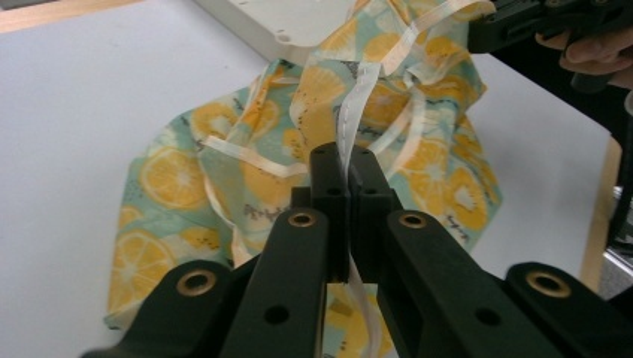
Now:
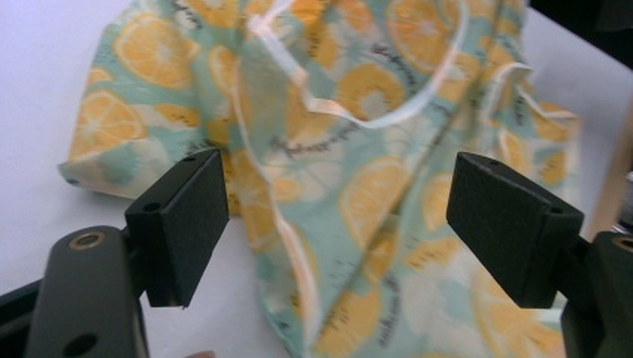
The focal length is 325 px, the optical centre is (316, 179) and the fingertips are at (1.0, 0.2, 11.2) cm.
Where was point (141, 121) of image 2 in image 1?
[171, 255]
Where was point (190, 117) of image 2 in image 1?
[212, 238]
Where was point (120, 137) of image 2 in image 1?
[155, 279]
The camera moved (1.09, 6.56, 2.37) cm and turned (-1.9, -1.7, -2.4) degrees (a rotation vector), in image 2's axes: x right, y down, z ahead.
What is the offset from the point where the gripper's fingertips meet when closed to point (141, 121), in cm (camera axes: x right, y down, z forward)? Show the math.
Same point in image 1: (171, 255)
Lens distortion: small
With the camera's turn undone = (171, 255) rotated by (1.9, 1.7, 2.4) degrees = (181, 237)
Parallax in y = 237 - 121 = 116 px
Pixels from centre = 237 - 179 = 58 px
Depth = (focal length × move down - pixels from centre × move ahead) / parallax = (325 × 6.56 - 58 × 2.37) / 116 = (2132 - 137.46) / 116 = 1994.54 / 116 = 17.2 cm
Right of the camera = (x - centre x) × depth / focal length = (141 - 316) × 17.2 / 325 = -9.3 cm
Down from the camera = (y - centre y) × depth / focal length = (121 - 179) × 17.2 / 325 = -3.1 cm
From the fingertips = (right, down, depth) - fingertips = (-9.3, -3.1, 17.2) - (1.0, 0.2, 11.2) = (-10.3, -3.3, 6.0) cm
If I closed now, would that point be between the fingertips? no
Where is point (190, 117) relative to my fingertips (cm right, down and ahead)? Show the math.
Same point in image 1: (212, 238)
Lens distortion: small
With the camera's turn undone = (212, 238) rotated by (1.9, 1.7, 2.4) degrees = (221, 222)
Parallax in y = 222 - 117 = 105 px
Pixels from centre = 222 - 179 = 43 px
Depth = (focal length × move down - pixels from centre × move ahead) / parallax = (325 × 6.56 - 43 × 2.37) / 105 = (2132 - 101.91) / 105 = 2030.09 / 105 = 19.3 cm
Right of the camera = (x - centre x) × depth / focal length = (190 - 316) × 19.3 / 325 = -7.5 cm
Down from the camera = (y - centre y) × depth / focal length = (117 - 179) × 19.3 / 325 = -3.7 cm
From the fingertips = (right, down, depth) - fingertips = (-7.5, -3.7, 19.3) - (1.0, 0.2, 11.2) = (-8.5, -3.9, 8.1) cm
If I closed now, would that point be between the fingertips? no
